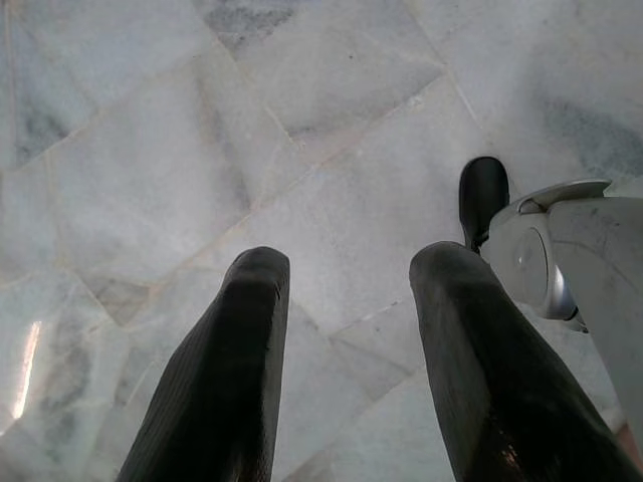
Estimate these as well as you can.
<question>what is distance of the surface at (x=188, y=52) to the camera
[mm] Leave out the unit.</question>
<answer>625</answer>
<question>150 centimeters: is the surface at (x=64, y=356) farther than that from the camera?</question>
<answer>no</answer>
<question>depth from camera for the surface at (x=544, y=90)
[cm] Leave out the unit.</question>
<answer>57.6</answer>
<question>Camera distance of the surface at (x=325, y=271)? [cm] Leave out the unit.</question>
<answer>66.0</answer>
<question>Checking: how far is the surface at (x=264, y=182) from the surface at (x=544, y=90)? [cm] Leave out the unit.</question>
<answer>43.2</answer>
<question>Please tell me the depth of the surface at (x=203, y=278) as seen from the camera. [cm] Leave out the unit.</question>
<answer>68.4</answer>
